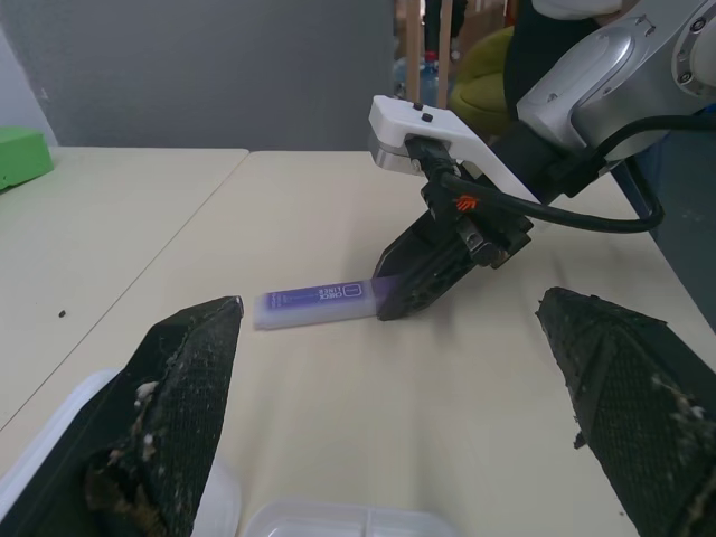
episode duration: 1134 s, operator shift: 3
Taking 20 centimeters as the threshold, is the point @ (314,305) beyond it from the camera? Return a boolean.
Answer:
true
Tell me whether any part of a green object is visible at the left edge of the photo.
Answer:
Yes, a green object is visible.
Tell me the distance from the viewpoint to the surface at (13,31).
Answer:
The camera is separated from the surface at (13,31) by 69.3 centimeters.
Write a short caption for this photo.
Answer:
Robot arm gripping a purple-labelled tube on a table
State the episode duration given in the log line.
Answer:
The episode duration is 1134 s.
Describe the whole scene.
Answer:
A silver and black robot arm reaches in from the right and holds a pale tube with a purple label over a cream-coloured tabletop. Two dark, worn gripper fingers frame the view at the lower left and right, with white plastic containers at the bottom. A green object sits at the left edge, and a grey panel stands behind the table.
